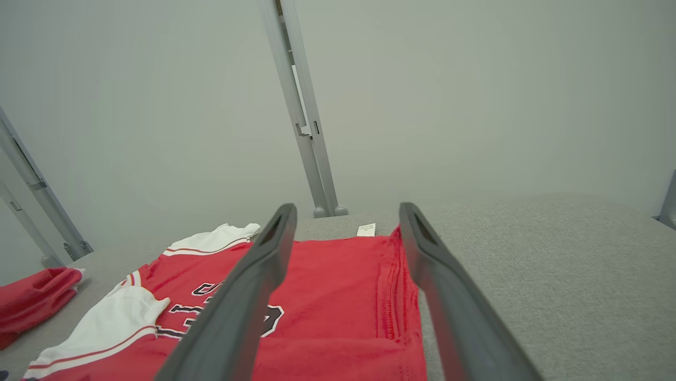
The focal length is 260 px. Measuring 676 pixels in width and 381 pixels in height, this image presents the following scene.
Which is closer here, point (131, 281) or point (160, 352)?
point (160, 352)

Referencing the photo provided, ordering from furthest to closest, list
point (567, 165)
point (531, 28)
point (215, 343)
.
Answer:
point (567, 165) → point (531, 28) → point (215, 343)

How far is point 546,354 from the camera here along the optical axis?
0.653 feet

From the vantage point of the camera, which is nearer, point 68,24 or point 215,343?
point 215,343

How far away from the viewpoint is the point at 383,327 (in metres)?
0.242

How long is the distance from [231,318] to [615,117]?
899mm

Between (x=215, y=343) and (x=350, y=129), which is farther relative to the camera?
(x=350, y=129)

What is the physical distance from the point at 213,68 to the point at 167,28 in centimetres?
15.0

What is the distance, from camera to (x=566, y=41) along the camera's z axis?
1.812ft

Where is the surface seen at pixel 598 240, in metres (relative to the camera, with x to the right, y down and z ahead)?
(0.312, 0.061, 0.302)

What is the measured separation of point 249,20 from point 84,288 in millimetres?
649

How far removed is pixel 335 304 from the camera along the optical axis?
0.277 meters

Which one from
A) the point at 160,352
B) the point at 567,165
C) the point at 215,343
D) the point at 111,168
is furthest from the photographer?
the point at 111,168

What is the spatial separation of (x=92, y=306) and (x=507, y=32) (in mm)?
919

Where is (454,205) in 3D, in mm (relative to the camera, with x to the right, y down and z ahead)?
(200, 27, 447)

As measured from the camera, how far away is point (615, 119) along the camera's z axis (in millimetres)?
600

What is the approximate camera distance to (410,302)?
262mm

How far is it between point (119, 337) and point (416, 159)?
26.50 inches

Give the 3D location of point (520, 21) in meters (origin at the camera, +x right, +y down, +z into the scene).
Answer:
(0.395, -0.365, 0.549)

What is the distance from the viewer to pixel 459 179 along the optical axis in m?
0.713

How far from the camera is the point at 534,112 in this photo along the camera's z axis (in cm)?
61.9

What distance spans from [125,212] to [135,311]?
2.662ft

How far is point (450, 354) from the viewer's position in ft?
0.201
